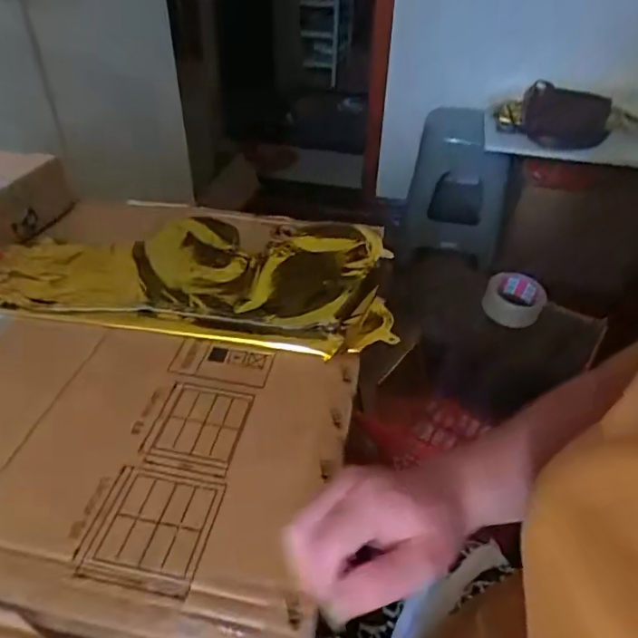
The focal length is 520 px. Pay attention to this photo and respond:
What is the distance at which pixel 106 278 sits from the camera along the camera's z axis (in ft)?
1.883

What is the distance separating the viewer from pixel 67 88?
1.009m

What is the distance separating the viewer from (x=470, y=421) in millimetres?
968

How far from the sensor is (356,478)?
294 millimetres

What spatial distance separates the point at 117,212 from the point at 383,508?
571 millimetres

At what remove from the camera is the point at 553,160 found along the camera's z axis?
2.019m

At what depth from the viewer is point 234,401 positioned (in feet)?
1.452

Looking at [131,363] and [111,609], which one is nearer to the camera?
[111,609]

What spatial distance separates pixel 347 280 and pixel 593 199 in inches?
68.75

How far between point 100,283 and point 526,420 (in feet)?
1.477

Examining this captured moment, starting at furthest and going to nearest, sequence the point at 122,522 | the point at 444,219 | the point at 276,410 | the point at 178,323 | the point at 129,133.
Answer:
the point at 444,219
the point at 129,133
the point at 178,323
the point at 276,410
the point at 122,522

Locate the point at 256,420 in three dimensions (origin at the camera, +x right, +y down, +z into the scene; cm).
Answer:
(-5.3, 8.5, 43.1)

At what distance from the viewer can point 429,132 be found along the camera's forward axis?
2108 mm

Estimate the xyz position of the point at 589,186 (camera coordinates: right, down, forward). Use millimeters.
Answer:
(1032, -507, 1966)

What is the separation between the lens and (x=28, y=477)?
1.232 feet

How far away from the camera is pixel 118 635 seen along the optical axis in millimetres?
305

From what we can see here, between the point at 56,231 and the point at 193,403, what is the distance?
40.6cm

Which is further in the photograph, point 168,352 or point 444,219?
point 444,219

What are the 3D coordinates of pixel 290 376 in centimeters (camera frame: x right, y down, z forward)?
(-2.6, 5.2, 47.0)

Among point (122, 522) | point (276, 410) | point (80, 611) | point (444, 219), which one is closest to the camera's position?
point (80, 611)

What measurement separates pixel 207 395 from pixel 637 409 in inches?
12.68

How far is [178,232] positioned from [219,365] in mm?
281

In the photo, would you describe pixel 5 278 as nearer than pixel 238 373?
No
